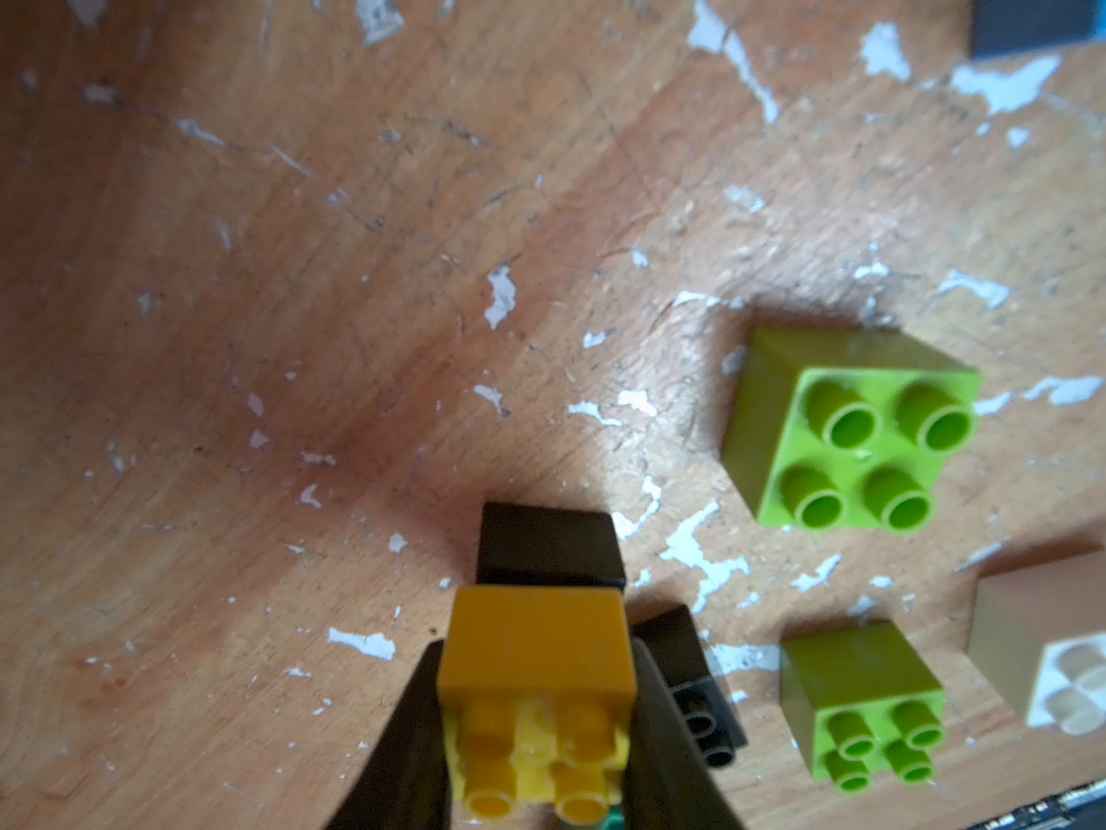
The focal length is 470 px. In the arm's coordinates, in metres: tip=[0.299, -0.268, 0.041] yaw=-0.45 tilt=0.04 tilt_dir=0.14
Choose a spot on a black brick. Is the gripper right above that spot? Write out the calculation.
Black brick: at (546, 547)
Going straight down, the gripper lands at: (531, 665)
Offset right in the picture ~ 0.004 m
Offset up in the picture ~ 0.016 m
Picture right, in the arm's axes = (cos(yaw), sin(yaw)) = (cos(-0.45), sin(-0.45)) = (0.900, -0.435)
Picture up, in the arm's axes = (-sin(yaw), cos(yaw)) = (0.435, 0.900)
Move = offset right * picture right + offset up * picture up = 0.004 * (0.900, -0.435) + 0.016 * (0.435, 0.900) = (0.011, 0.013) m
Goal = tip + move = (0.299, -0.268) + (0.011, 0.013) = (0.310, -0.255) m
Length of the move = sqrt(0.011**2 + 0.013**2) = 0.017 m
Lined up (within 0.02 m)? 0.017 < 0.02, so yes
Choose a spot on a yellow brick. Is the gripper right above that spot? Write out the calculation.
Yellow brick: at (538, 647)
Going straight down, the gripper lands at: (531, 665)
Offset right in the picture ~ 0.001 m
Offset up in the picture ~ 0.019 m
Picture right, in the arm's axes = (cos(yaw), sin(yaw)) = (cos(-0.45), sin(-0.45)) = (0.900, -0.435)
Picture up, in the arm's axes = (-sin(yaw), cos(yaw)) = (0.435, 0.900)
Move = offset right * picture right + offset up * picture up = 0.001 * (0.900, -0.435) + 0.019 * (0.435, 0.900) = (0.009, 0.017) m
Goal = tip + move = (0.299, -0.268) + (0.009, 0.017) = (0.308, -0.251) m
Length of the move = sqrt(0.009**2 + 0.017**2) = 0.019 m
Lined up (within 0.02 m)? 0.019 < 0.02, so yes
